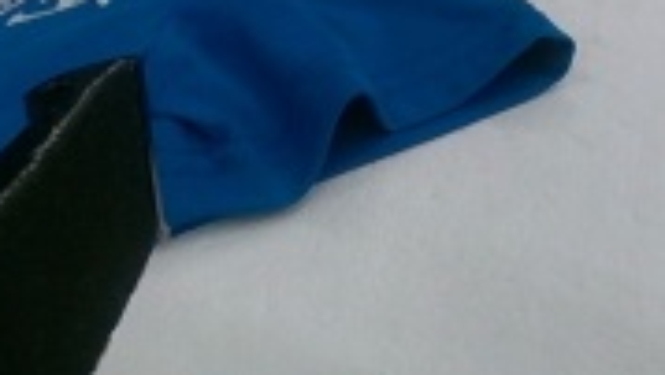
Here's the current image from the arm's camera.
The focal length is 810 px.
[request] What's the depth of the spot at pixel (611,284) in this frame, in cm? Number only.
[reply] 16
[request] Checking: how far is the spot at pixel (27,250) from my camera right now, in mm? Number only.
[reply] 75
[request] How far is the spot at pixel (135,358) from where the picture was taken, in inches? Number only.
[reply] 6
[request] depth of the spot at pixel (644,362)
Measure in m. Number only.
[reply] 0.14
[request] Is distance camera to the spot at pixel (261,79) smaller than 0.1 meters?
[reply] no
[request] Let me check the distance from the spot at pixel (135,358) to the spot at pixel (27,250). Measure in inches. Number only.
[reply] 3
